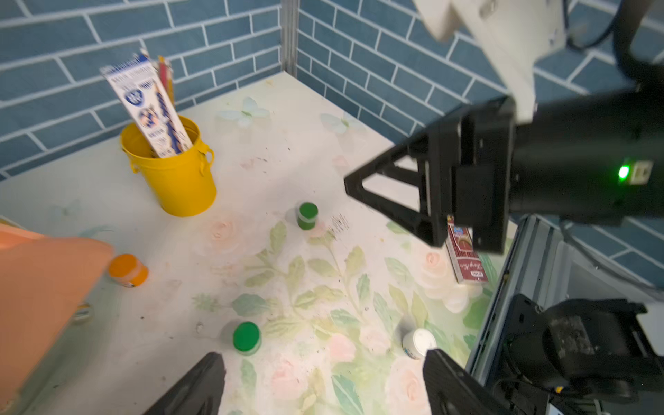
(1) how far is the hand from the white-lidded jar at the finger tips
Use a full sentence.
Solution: The gap from the gripper tips to the white-lidded jar is around 0.271 meters.
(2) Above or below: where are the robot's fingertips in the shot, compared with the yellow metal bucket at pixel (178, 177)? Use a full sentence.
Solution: In the shot, the robot's fingertips are below the yellow metal bucket at pixel (178, 177).
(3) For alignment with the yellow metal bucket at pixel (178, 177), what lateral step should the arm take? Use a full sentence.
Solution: To line the gripper up with the yellow metal bucket, it needs to move 0.204 meters left.
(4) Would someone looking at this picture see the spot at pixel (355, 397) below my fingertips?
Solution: Yes.
